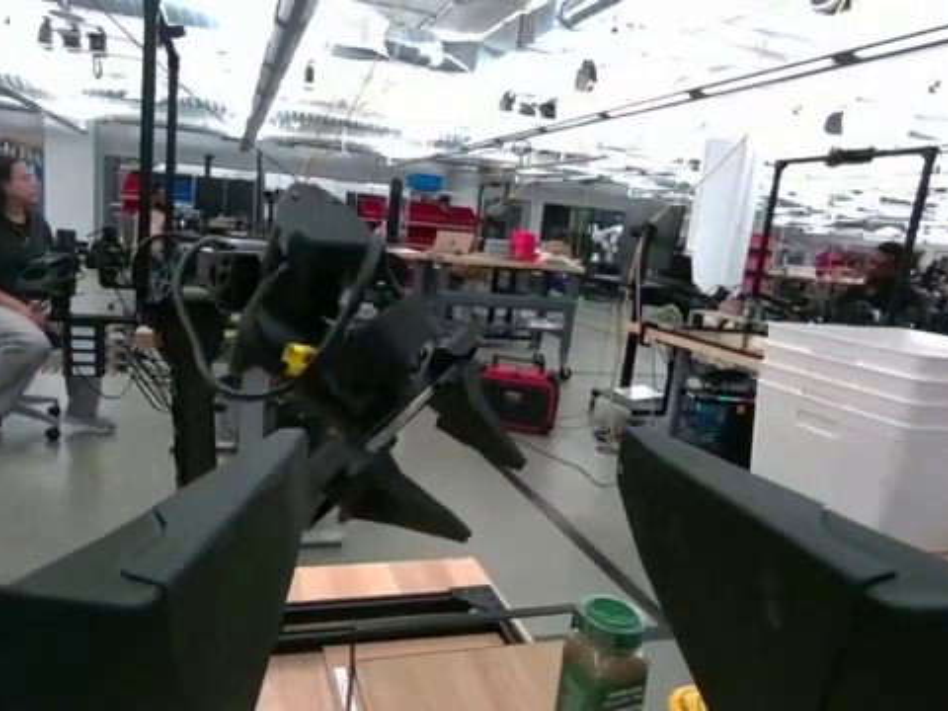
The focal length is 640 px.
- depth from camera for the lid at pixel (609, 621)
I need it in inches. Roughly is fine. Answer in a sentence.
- It's about 17 in away.
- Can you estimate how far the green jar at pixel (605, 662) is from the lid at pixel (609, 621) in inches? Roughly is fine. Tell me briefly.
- Somewhere around 1 in.
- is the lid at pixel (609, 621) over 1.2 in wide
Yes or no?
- yes
